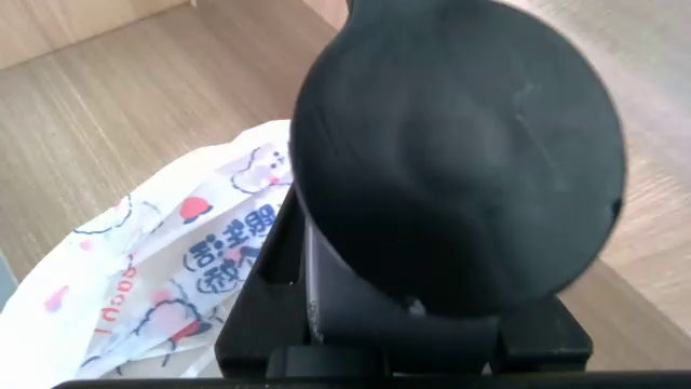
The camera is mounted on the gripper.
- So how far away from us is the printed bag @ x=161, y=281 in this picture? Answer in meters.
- Close to 0.331 m.
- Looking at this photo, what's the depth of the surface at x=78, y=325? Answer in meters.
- Maybe 0.274 m.
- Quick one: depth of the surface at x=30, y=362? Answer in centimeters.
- That's 23.2 cm.
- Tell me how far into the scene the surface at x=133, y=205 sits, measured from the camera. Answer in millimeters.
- It's about 314 mm away.
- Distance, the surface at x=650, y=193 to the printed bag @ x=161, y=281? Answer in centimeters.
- ~45.2 cm
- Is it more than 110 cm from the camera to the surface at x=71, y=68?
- nope
